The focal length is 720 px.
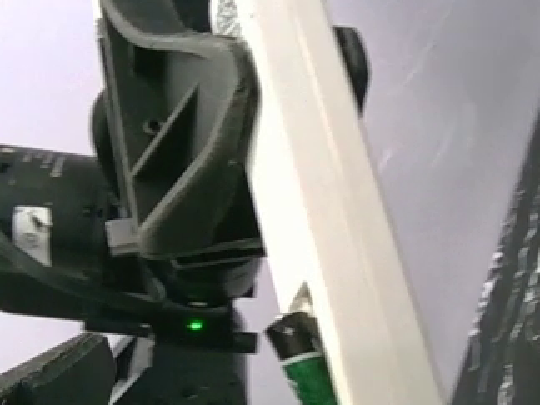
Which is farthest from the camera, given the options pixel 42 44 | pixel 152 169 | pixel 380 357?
pixel 42 44

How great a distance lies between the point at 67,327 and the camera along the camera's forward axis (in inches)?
27.97

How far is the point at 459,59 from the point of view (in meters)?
0.76

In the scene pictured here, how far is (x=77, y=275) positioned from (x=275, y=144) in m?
0.18

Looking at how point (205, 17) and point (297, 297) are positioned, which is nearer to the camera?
point (297, 297)

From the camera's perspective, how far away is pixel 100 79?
0.71 m

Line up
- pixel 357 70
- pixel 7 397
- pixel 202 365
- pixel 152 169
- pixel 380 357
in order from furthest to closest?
pixel 202 365 → pixel 152 169 → pixel 357 70 → pixel 380 357 → pixel 7 397

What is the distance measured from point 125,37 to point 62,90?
50.5 centimetres

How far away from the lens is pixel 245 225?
0.717 ft

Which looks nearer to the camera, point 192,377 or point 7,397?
point 7,397

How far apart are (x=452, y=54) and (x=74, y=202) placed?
54.9cm

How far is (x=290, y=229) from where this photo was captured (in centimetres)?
15.3

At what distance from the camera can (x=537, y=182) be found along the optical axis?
0.70 meters

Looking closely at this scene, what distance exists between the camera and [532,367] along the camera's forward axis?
0.13 metres

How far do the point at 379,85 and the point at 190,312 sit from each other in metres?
0.47

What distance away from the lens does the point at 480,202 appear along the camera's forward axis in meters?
0.77

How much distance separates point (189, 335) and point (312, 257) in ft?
0.63

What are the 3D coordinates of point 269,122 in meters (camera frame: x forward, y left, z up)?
(0.158, 0.000, 0.017)

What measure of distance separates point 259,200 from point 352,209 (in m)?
0.04

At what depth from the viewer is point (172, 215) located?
0.20 m

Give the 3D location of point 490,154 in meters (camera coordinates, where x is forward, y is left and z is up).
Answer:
(0.767, -0.239, 0.052)

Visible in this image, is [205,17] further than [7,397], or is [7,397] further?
[205,17]

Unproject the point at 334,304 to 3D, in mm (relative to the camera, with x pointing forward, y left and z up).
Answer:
(136, -12, -19)
